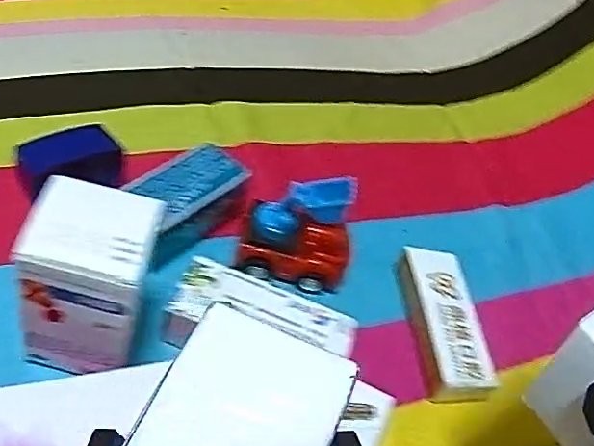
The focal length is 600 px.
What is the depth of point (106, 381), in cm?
19.1
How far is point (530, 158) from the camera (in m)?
0.39
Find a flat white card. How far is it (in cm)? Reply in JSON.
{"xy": [30, 442], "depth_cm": 17.4}
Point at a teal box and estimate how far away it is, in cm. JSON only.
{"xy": [198, 187], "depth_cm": 26.6}
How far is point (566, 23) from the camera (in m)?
0.42
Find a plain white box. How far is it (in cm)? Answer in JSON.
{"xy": [237, 442], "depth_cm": 10.5}
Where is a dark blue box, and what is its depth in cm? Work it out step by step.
Pixel: (70, 155)
Edges: (17, 172), (122, 152)
Span in the image = sqrt((122 - 17)**2 + (172 - 152)**2) = 107 px
Physical span ~ 5.1 cm
Depth = focal length * physical span / span in the image = 600 * 5.1 / 107 = 28.6 cm
